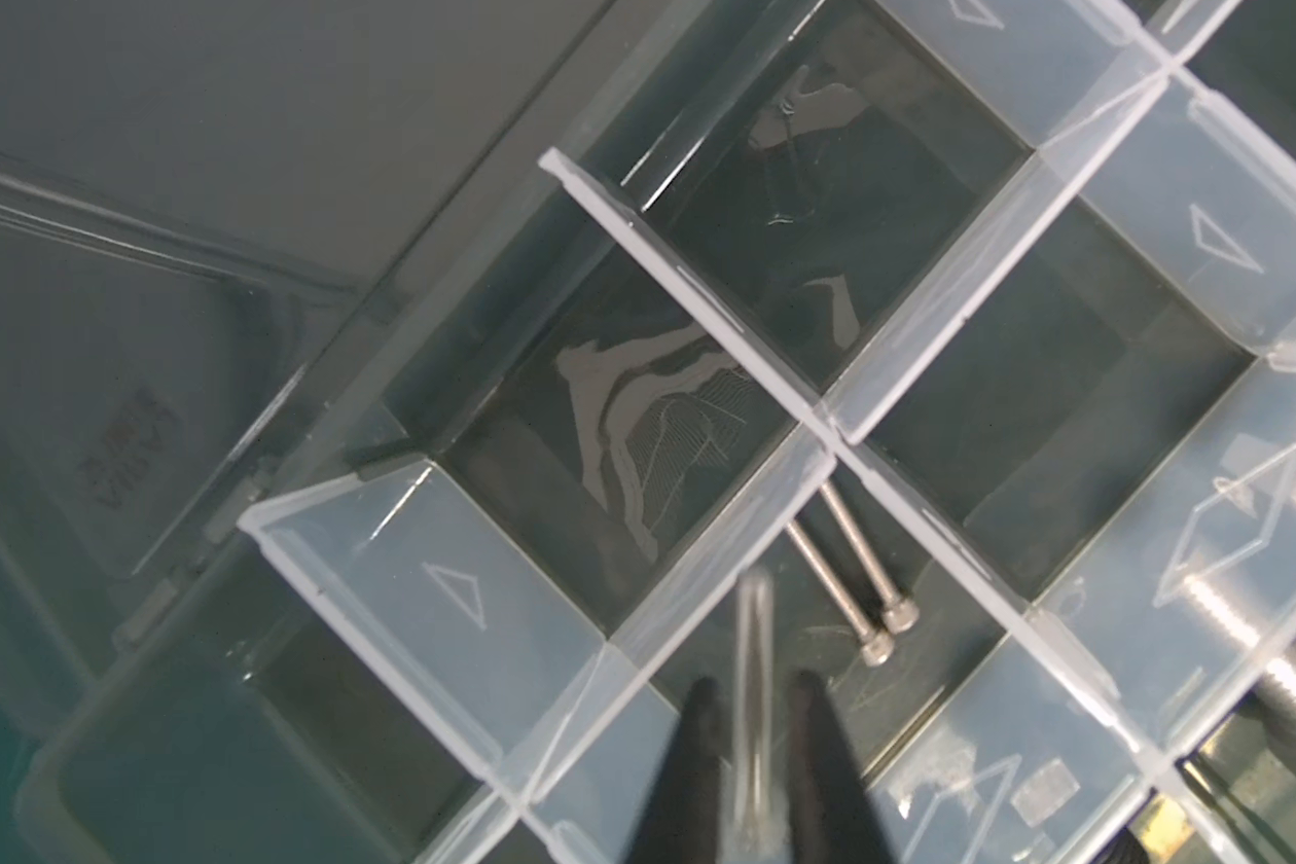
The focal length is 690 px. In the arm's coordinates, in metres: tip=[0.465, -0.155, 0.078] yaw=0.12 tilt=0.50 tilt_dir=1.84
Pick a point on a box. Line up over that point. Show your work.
Box: pixel (130, 727)
Going straight down, the gripper lands at: (768, 577)
Gap right in the image ≈ -0.126 m
Gap up in the image ≈ -0.022 m
Image right, in the arm's axes = (cos(yaw), sin(yaw)) = (cos(0.12), sin(0.12)) = (0.993, 0.120)
Image up, in the arm's axes = (-sin(yaw), cos(yaw)) = (-0.120, 0.993)
Move = gap right × image right + gap up × image up = -0.126 × (0.993, 0.120) + (-0.022) × (-0.120, 0.993) = (-0.122, -0.037) m
New position = tip + move = (0.465, -0.155) + (-0.122, -0.037) = (0.343, -0.192) m
Distance to move = √((-0.122)² + (-0.037)²) = 0.127 m
Lined up before moving (within 0.02 m)? 0.127 ≥ 0.02, so no
